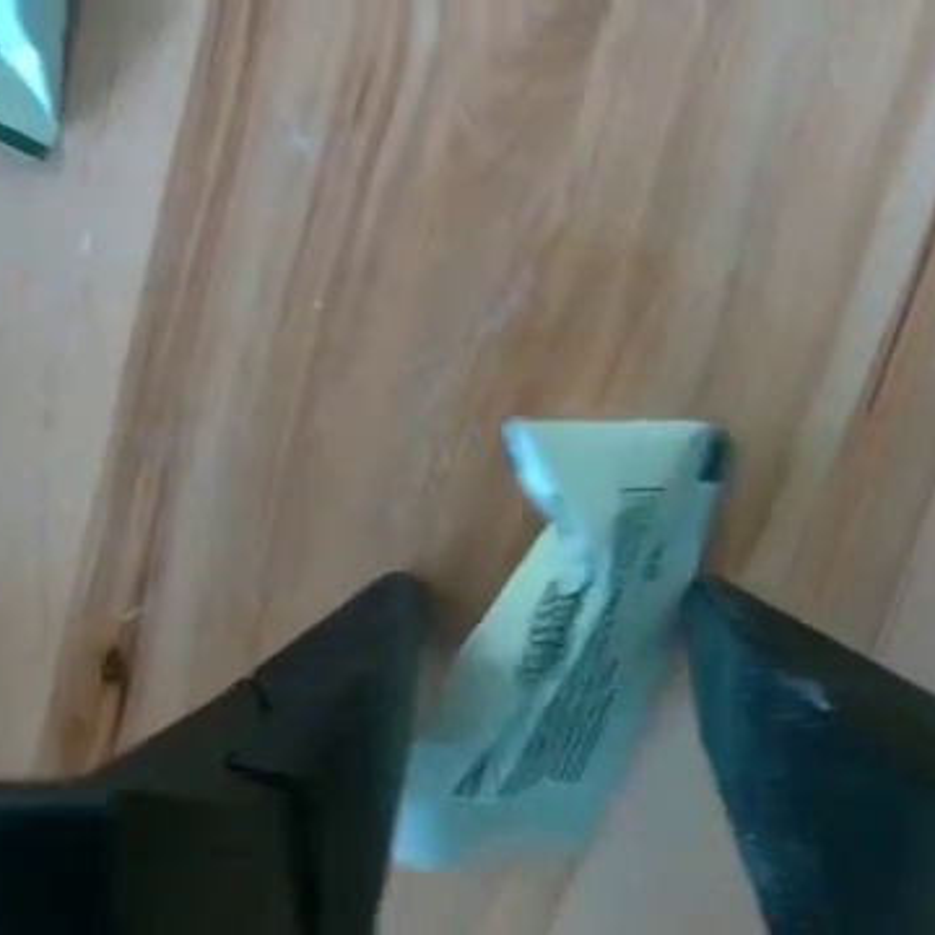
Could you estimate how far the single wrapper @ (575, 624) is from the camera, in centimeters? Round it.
about 9 centimeters
